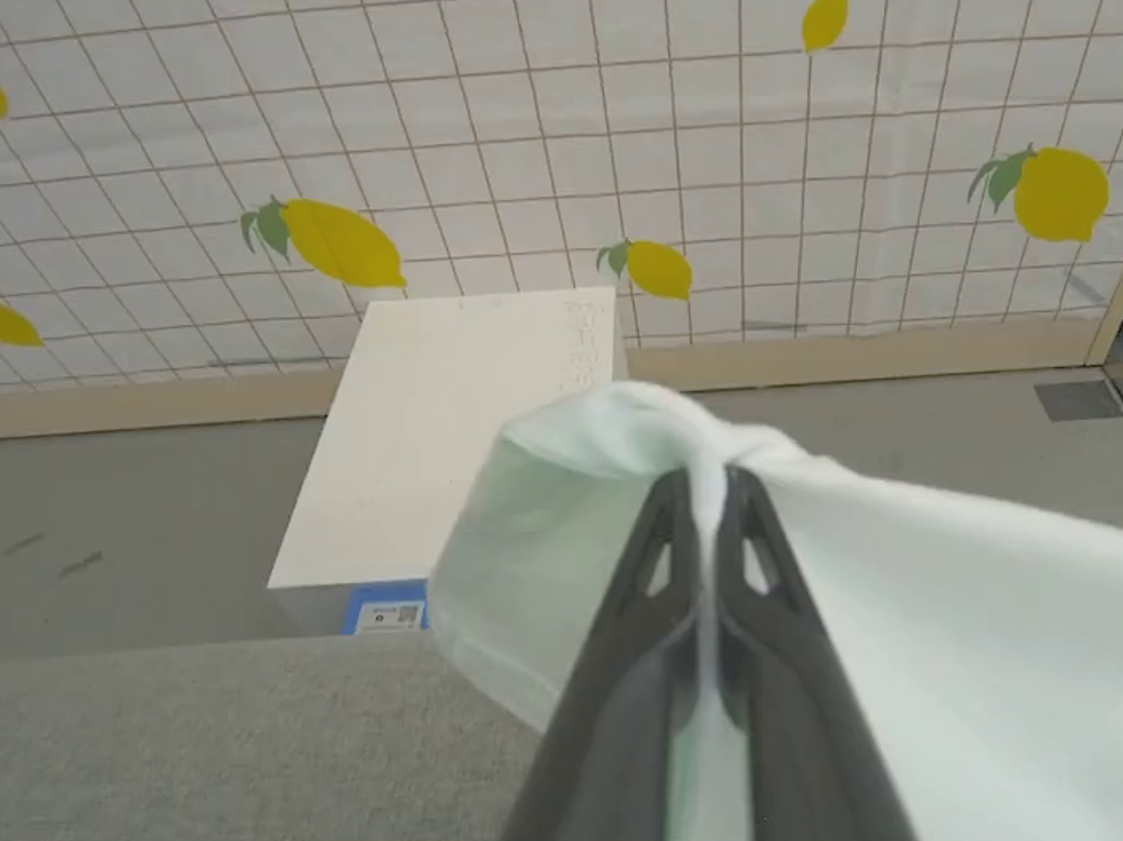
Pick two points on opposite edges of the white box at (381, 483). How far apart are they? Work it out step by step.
True span ≈ 30.5 cm
Edges: (284, 604), (536, 292)
Apparent span = √((536 − 284)² + (604 − 292)²) = 401 px
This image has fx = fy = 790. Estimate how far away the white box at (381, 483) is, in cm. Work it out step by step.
Distance from the camera = focal length × true span / apparent span = 790 × 30.5 / 401 = 60.1 cm
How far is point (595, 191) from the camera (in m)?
0.59
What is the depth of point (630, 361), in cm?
72.0
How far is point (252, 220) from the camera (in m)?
0.60
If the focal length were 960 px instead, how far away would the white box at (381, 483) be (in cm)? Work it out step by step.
Distance from the camera = focal length × true span / apparent span = 960 × 30.5 / 401 = 73.0 cm
